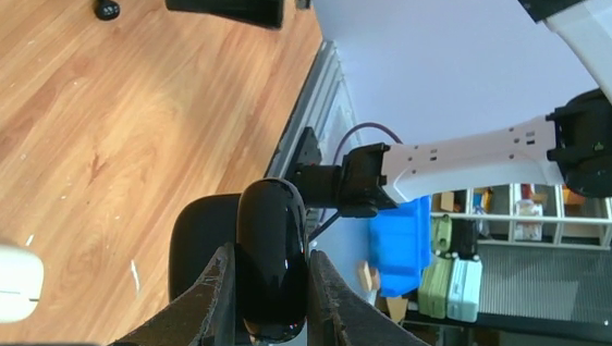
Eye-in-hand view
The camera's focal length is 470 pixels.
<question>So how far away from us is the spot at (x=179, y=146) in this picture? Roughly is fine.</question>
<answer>443 millimetres.</answer>
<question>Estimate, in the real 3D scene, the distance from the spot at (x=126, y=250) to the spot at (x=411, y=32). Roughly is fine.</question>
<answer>621 millimetres.</answer>
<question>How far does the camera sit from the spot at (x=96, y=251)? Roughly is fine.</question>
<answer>345 millimetres.</answer>
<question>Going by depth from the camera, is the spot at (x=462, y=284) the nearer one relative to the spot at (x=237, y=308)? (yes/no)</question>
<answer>No.</answer>
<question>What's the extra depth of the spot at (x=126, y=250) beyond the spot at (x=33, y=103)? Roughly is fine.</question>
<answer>75 millimetres.</answer>
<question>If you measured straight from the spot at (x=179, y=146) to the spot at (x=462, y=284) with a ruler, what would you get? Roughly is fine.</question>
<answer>4190 millimetres.</answer>
